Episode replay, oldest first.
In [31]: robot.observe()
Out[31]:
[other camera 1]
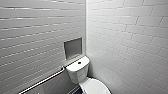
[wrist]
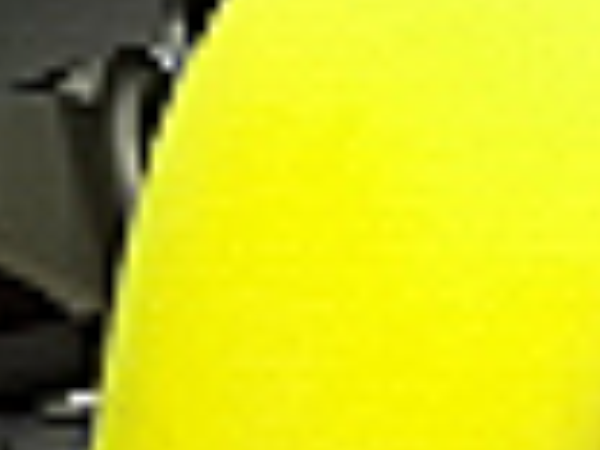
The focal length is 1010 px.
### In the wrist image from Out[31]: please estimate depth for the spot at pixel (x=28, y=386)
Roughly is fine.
392 millimetres

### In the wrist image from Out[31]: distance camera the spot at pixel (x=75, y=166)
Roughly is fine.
335 millimetres

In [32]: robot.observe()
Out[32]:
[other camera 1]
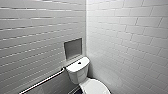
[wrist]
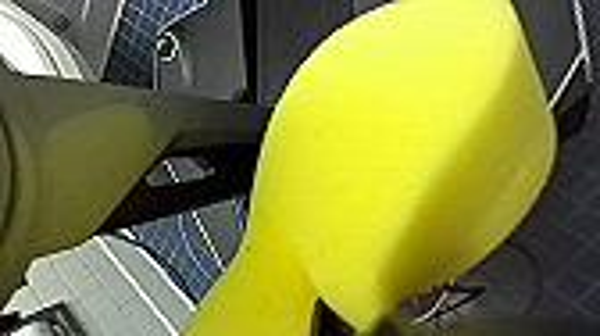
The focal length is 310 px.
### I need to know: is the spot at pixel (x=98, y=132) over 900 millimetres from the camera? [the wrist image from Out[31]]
No

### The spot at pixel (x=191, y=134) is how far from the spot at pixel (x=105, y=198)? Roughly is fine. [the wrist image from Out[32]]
70 millimetres

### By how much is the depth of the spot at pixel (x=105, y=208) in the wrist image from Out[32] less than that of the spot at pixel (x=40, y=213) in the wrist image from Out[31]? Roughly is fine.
168 millimetres

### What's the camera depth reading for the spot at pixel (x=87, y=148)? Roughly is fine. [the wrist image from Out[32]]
139 millimetres

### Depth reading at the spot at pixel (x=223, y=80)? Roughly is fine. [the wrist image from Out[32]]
554 millimetres

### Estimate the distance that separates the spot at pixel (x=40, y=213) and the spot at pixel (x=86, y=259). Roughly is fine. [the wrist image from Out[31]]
24 millimetres

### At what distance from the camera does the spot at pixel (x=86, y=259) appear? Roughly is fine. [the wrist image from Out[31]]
330 millimetres

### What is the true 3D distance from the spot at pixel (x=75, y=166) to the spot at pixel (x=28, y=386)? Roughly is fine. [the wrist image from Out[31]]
106 millimetres

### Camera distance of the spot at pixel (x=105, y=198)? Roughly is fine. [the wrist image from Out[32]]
147 millimetres

